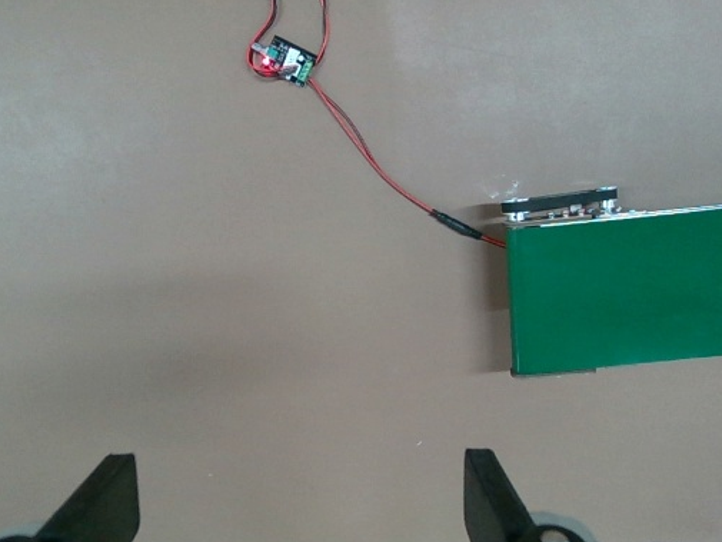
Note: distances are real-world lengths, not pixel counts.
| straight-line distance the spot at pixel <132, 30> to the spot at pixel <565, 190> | 48.6 cm. |
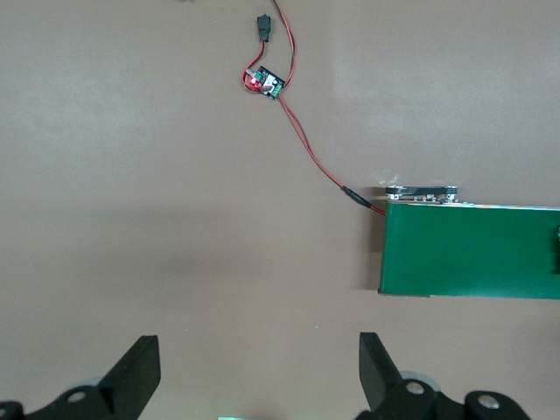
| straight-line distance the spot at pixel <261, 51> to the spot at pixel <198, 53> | 10.5 cm. |
